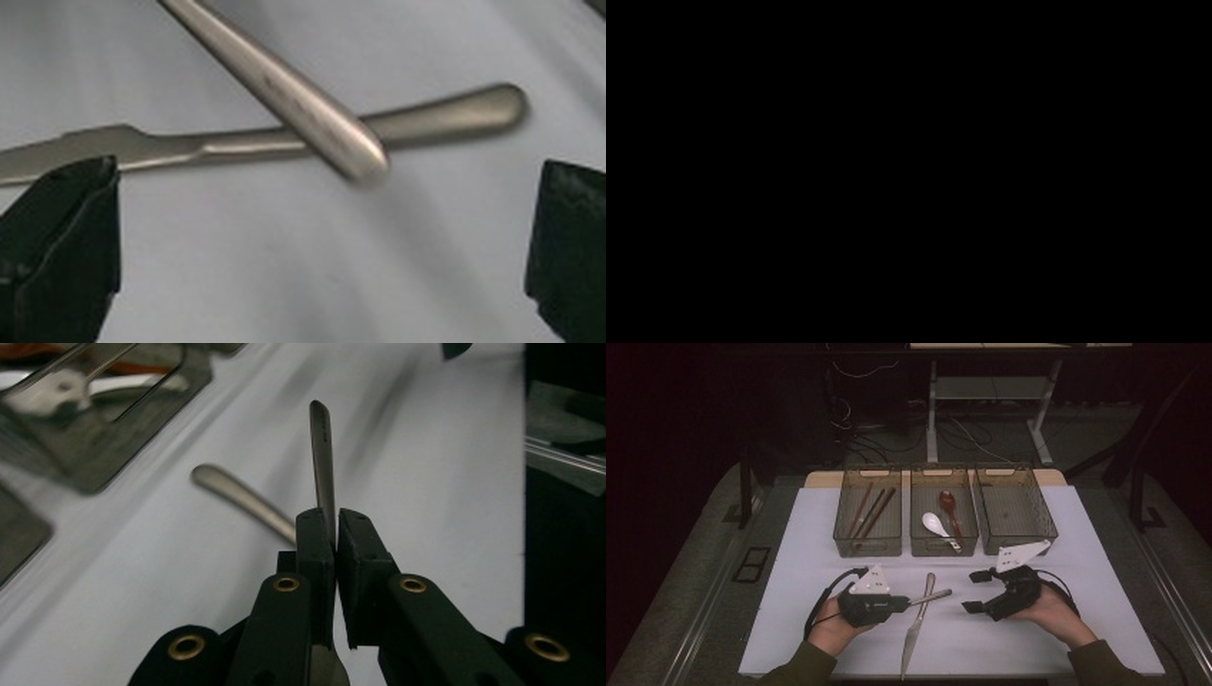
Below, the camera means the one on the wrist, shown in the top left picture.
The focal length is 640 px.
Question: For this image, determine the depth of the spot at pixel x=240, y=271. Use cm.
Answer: 19.4 cm.

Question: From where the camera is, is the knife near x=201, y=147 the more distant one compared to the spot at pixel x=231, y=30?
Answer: Yes.

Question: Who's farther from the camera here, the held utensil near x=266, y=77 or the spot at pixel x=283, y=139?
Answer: The spot at pixel x=283, y=139.

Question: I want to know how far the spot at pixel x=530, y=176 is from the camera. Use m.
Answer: 0.202 m.

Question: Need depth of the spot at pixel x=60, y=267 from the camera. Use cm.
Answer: 7.3 cm.

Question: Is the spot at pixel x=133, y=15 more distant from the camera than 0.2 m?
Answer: Yes.

